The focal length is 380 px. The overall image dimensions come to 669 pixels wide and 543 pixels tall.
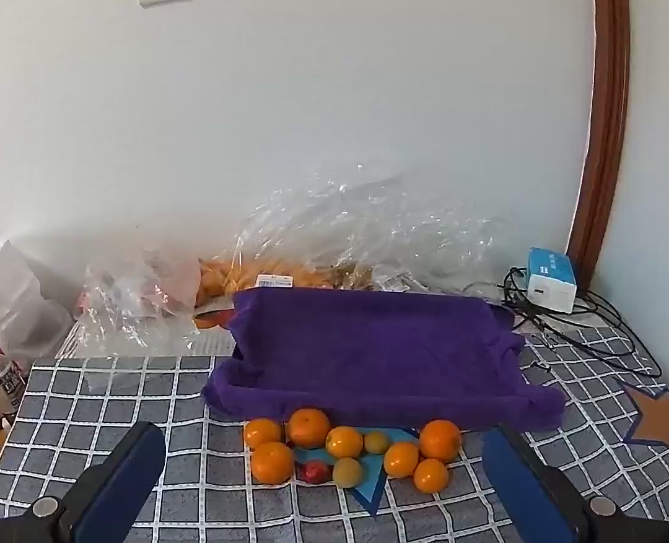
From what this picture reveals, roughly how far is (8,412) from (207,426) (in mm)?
373

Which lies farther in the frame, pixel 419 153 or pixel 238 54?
pixel 419 153

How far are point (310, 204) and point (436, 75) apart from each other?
0.30m

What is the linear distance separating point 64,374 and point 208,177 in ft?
1.21

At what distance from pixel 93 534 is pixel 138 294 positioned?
1.523 feet

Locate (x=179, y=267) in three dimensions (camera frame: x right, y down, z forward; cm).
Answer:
(-22.9, -0.9, 53.2)

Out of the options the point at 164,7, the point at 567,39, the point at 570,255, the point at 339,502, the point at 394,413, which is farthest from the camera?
the point at 570,255

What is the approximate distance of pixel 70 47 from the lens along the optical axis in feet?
1.43

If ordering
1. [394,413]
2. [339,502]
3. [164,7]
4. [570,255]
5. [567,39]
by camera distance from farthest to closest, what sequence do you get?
[570,255] → [567,39] → [164,7] → [394,413] → [339,502]

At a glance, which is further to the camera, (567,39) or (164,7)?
(567,39)

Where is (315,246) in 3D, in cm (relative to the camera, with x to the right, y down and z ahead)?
(-3.0, -4.0, 60.0)

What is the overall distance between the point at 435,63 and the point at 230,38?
1.065 ft

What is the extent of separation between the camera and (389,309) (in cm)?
52.5

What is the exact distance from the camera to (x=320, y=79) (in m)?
0.54

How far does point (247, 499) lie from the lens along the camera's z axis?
277 mm

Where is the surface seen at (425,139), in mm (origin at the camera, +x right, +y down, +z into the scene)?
(152, -223, 601)

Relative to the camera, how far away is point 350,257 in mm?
602

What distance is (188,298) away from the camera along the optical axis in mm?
476

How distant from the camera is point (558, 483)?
6.8cm

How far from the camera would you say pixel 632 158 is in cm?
54.5

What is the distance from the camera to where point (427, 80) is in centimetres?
55.8

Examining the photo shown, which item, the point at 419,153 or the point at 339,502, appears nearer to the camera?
the point at 339,502

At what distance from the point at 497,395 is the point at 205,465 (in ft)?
1.06
